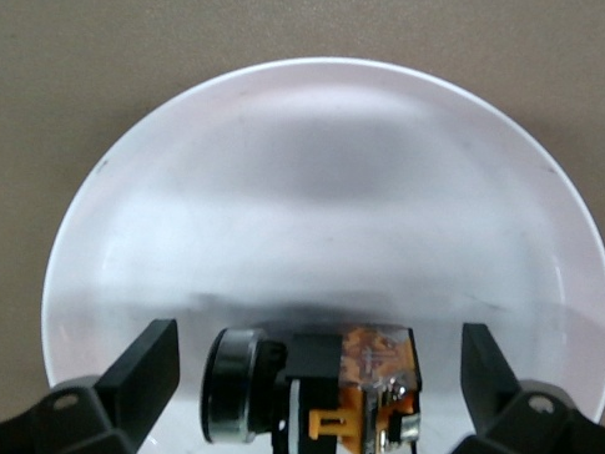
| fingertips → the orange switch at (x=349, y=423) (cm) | 3.5 |
